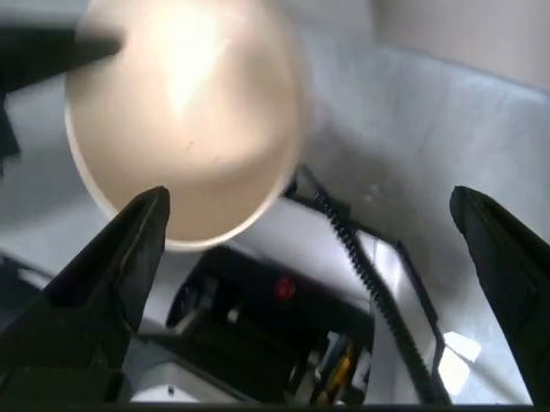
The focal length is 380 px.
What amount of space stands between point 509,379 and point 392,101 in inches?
21.36

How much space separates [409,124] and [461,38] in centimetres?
18.1

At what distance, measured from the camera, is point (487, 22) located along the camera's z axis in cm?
51.7

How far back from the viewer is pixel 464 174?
0.658m

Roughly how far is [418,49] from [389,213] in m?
0.296

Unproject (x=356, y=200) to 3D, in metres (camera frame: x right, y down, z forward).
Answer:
(0.163, -0.010, 0.738)

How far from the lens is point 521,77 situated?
1.689ft

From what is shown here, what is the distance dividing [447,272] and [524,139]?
26.5 centimetres

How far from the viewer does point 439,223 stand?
0.681 metres

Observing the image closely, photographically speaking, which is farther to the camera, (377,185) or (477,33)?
(377,185)

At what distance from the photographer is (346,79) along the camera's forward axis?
0.725m

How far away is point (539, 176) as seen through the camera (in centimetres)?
61.1

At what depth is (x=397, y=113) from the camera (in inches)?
27.38

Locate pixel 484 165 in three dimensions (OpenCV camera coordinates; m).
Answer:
(0.365, -0.071, 0.644)

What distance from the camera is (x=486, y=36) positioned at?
521 mm

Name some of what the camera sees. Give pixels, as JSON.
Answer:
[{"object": "bowl", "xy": [189, 126]}]
